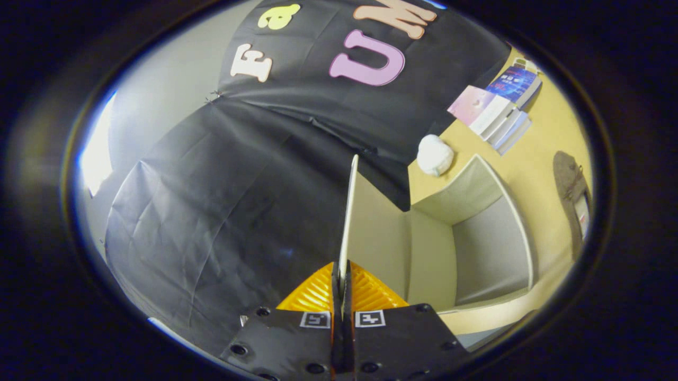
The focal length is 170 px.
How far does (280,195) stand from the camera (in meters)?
0.589

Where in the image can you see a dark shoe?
(571, 182)

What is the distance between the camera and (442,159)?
48.8 cm

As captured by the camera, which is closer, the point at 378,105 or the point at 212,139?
the point at 212,139

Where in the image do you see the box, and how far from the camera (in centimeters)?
(479, 238), 29.1 centimeters

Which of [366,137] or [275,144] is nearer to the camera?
[275,144]

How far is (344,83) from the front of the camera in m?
0.668

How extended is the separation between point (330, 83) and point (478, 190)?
2.671 ft

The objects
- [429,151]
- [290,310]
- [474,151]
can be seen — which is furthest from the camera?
[429,151]

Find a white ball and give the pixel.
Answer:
(435, 154)

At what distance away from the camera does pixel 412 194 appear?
69.8 cm

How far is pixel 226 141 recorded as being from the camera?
597mm

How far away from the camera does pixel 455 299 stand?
0.252m

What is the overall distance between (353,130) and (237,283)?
0.925 meters

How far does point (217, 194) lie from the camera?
0.487 metres

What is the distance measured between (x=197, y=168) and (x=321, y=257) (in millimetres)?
615

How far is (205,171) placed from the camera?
0.501 meters

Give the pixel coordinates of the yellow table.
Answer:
[545, 137]

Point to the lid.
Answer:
[348, 211]

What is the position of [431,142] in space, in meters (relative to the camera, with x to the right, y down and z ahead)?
(0.311, -0.221, 0.528)

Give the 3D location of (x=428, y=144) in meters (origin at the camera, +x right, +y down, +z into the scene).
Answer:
(0.302, -0.216, 0.538)

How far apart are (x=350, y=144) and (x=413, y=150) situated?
0.354 metres
